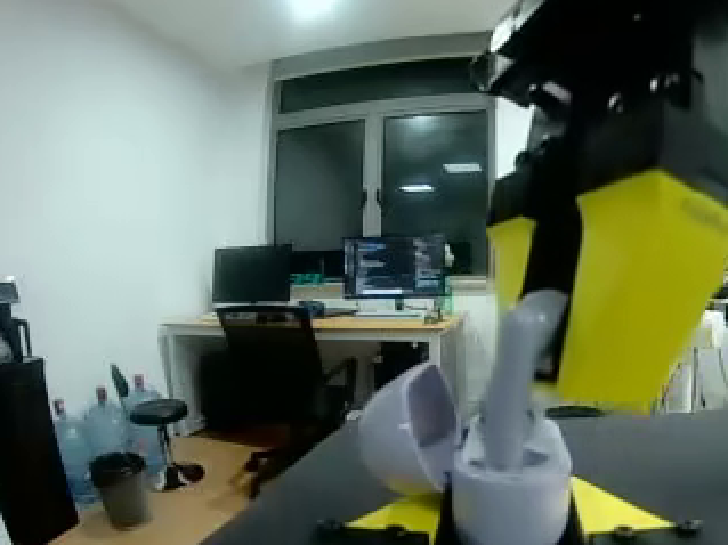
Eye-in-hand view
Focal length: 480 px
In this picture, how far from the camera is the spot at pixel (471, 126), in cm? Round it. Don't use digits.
three hundred one centimetres

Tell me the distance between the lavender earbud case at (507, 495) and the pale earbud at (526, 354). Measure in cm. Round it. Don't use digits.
three centimetres

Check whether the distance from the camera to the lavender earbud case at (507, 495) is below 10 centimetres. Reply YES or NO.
YES

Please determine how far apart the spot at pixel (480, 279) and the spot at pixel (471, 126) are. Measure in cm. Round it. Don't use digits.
one hundred one centimetres

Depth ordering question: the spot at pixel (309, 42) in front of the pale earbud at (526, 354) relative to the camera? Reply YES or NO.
NO

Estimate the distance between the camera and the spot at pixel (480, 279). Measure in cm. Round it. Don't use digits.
two hundred ninety-four centimetres

